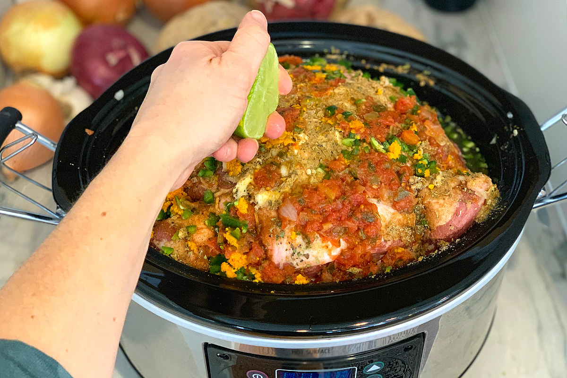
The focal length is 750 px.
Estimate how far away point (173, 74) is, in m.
0.418
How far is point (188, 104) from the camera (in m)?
0.407
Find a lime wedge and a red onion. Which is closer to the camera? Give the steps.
Lime wedge: at (261, 97), depth ≈ 44.6 cm
Red onion: at (104, 56), depth ≈ 75.0 cm
Compare the depths: 44.6 < 75.0
Closer to the camera: lime wedge
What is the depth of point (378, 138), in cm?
49.1
